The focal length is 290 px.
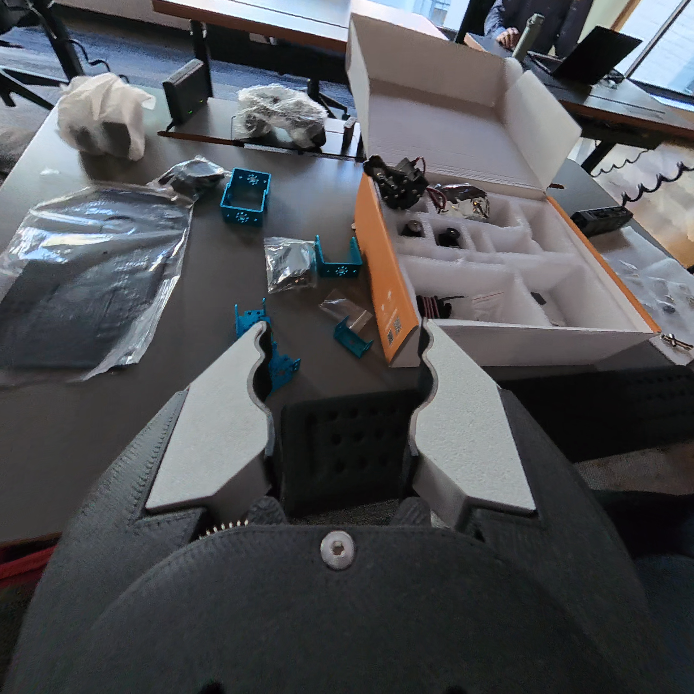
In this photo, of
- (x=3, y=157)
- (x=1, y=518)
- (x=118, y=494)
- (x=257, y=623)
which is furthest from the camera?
(x=3, y=157)

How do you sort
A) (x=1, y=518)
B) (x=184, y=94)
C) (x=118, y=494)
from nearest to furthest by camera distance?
(x=118, y=494) < (x=1, y=518) < (x=184, y=94)

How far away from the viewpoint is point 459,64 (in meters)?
0.575

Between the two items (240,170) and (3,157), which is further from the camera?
(3,157)

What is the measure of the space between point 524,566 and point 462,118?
0.726 m

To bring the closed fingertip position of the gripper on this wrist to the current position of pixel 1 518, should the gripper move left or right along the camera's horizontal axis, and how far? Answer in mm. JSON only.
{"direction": "left", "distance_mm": 251}

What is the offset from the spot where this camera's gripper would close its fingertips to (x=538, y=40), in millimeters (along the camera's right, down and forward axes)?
(1181, -1871, 1639)

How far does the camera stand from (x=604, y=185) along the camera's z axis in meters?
2.668

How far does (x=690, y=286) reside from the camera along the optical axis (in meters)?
0.598

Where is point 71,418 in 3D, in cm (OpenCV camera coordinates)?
(-24.0, 6.2, 25.4)

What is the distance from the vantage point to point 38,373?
0.266 meters

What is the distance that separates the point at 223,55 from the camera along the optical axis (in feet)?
3.475

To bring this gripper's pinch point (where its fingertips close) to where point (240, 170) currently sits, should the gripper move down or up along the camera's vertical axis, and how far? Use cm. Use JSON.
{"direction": "up", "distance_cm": 26.0}

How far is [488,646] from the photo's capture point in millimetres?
40

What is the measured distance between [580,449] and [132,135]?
0.720m

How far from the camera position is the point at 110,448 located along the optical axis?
0.249 m

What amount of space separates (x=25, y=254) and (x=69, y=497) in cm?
27.9

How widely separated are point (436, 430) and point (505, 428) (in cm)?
1.8

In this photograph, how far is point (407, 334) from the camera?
29.1cm

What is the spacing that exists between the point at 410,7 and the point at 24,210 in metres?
3.817

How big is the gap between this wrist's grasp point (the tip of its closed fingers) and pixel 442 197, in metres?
0.366

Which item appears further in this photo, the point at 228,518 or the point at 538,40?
the point at 538,40

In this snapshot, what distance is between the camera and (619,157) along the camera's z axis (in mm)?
3134

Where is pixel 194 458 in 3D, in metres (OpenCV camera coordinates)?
(-0.037, 0.027, 0.070)

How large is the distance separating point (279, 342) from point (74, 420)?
192 mm

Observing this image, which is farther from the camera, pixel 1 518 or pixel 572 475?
pixel 1 518

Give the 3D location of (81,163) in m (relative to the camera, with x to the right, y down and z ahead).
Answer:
(-0.381, -0.263, 0.418)
